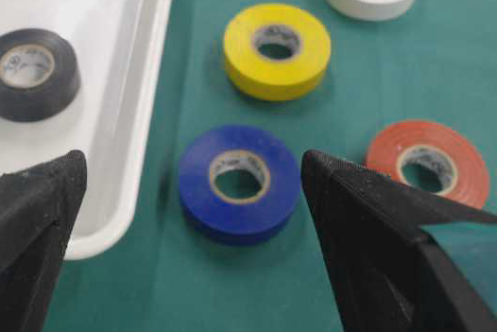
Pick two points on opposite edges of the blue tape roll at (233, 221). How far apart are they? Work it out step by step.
Actual size ≈ 7.5 cm
Edges: (239, 126), (239, 244)
Size in pixels = 244 − 126 = 118 px
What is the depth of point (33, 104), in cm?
38.3
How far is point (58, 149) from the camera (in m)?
0.388
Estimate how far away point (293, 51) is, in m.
0.427
